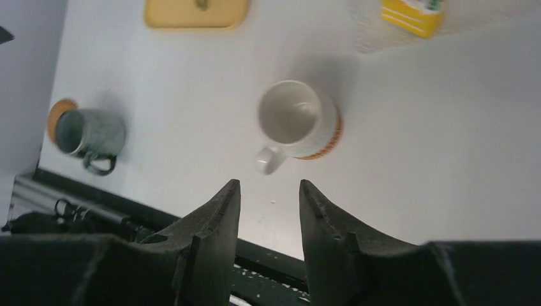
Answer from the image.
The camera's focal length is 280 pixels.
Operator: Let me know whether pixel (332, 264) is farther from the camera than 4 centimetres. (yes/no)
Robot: Yes.
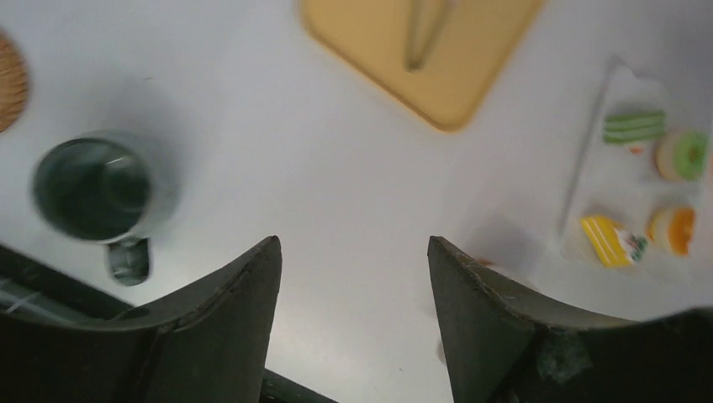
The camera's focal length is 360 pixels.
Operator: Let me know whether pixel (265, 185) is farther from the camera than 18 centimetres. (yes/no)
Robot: Yes.
